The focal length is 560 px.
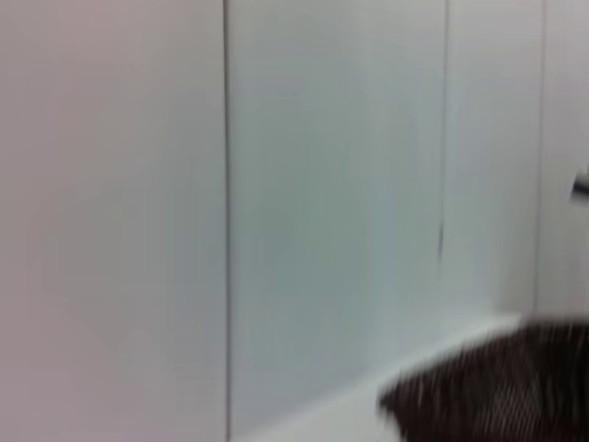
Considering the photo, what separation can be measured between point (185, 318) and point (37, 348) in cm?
12.6

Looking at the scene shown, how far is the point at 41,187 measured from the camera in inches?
14.59

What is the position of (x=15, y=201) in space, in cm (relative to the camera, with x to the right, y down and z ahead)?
(-17.3, -1.4, 35.9)

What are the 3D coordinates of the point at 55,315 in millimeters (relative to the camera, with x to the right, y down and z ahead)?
(-161, 64, 391)

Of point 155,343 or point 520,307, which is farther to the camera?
point 520,307

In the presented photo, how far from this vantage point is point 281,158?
1.772 feet

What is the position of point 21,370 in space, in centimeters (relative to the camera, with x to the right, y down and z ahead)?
(-17.9, 9.9, 38.0)

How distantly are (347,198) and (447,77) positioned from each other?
0.25 m

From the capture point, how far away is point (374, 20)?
2.022ft

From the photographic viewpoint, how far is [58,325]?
0.39 m

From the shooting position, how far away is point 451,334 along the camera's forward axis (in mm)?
842

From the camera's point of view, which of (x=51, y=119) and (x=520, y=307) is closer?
(x=51, y=119)

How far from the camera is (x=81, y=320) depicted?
1.334 ft

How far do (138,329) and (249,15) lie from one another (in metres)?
0.28

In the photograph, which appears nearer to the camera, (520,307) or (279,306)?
(279,306)

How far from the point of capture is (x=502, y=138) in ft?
2.85

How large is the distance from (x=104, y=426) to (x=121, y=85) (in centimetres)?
25.8

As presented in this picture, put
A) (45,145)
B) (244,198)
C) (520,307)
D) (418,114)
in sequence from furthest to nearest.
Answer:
(520,307)
(418,114)
(244,198)
(45,145)

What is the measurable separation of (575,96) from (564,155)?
113 millimetres

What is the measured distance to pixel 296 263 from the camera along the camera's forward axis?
0.58 meters

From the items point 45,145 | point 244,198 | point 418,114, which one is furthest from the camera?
point 418,114

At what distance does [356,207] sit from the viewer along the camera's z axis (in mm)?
637

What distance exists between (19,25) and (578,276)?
1.21 meters
